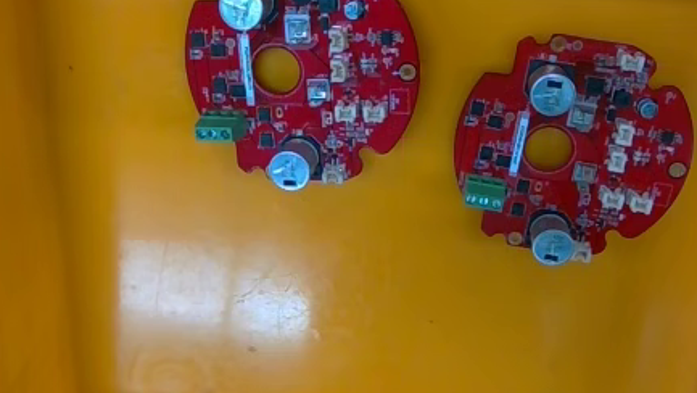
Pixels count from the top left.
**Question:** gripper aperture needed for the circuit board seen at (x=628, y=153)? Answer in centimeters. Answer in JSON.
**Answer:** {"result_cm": 9.1}

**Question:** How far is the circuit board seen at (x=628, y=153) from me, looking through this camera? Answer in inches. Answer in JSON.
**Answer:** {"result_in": 9.7}

